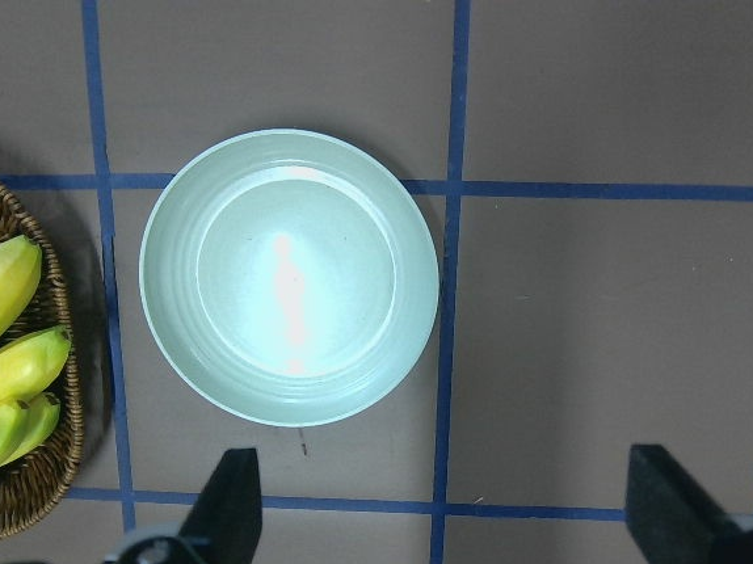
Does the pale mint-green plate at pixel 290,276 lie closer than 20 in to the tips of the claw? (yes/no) Yes
